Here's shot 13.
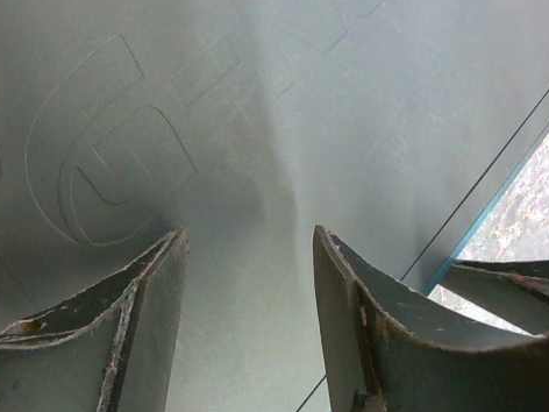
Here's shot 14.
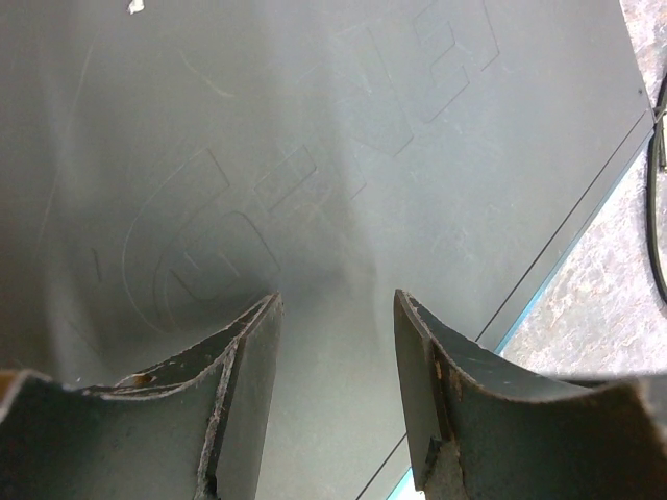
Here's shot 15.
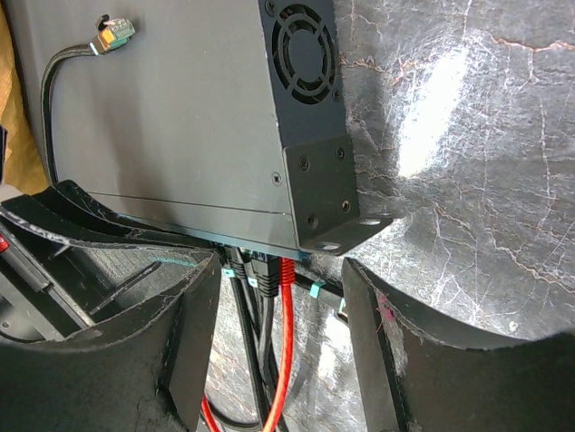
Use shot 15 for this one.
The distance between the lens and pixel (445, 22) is 0.123 meters.
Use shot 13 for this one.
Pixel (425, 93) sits 0.205 meters from the camera.
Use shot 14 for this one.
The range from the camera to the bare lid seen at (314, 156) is 0.156 meters.
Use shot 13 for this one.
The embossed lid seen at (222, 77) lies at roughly 0.153 meters from the camera.
